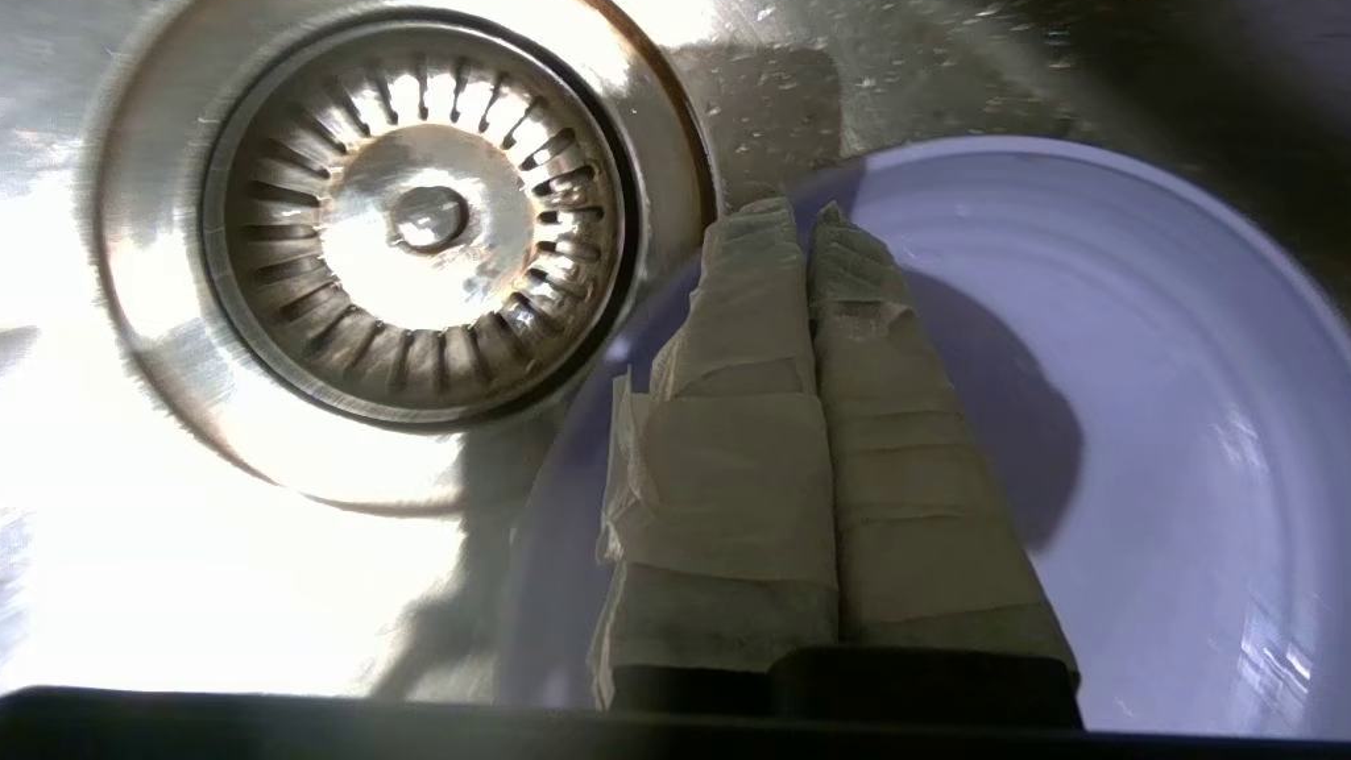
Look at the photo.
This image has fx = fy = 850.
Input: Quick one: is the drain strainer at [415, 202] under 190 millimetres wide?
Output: yep
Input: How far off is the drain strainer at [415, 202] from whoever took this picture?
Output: around 17.9 centimetres
